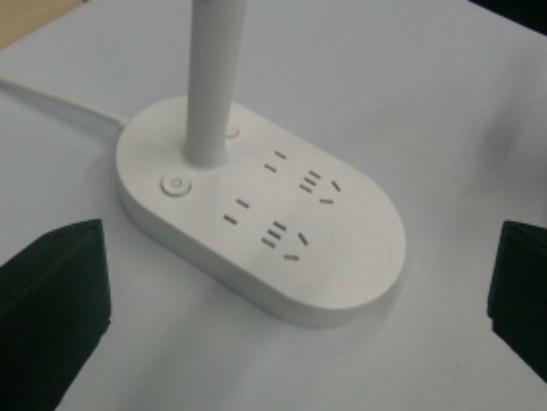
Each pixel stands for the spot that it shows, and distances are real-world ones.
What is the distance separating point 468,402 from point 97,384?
0.195 meters

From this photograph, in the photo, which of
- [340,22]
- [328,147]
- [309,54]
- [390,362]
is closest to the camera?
[390,362]

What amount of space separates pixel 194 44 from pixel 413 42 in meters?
0.300

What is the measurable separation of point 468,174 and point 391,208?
0.363 feet

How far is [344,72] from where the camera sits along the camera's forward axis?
0.371 m

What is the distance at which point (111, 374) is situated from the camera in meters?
0.206

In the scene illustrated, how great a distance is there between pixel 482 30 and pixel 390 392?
391mm

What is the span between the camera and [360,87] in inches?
14.32

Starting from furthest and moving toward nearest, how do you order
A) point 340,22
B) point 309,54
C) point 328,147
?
point 340,22, point 309,54, point 328,147

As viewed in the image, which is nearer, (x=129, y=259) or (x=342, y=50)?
(x=129, y=259)

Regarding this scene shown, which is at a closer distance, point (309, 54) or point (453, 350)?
point (453, 350)

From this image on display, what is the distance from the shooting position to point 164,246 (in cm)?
24.6

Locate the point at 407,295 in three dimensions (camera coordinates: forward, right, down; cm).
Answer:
(26.4, 8.2, 5.5)

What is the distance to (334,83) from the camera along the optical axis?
36.0cm

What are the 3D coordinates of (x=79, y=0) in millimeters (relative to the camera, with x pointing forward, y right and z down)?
(389, -180, -190)

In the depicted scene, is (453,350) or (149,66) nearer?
(453,350)

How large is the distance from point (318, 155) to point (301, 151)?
0.011m

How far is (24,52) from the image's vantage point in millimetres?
313

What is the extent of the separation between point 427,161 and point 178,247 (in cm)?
20.2

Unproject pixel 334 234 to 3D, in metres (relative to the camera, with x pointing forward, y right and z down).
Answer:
(0.240, 0.034, 0.016)

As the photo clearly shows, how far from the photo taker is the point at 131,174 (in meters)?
0.236

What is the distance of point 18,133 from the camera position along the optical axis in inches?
10.73

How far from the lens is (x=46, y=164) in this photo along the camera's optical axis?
26.4cm
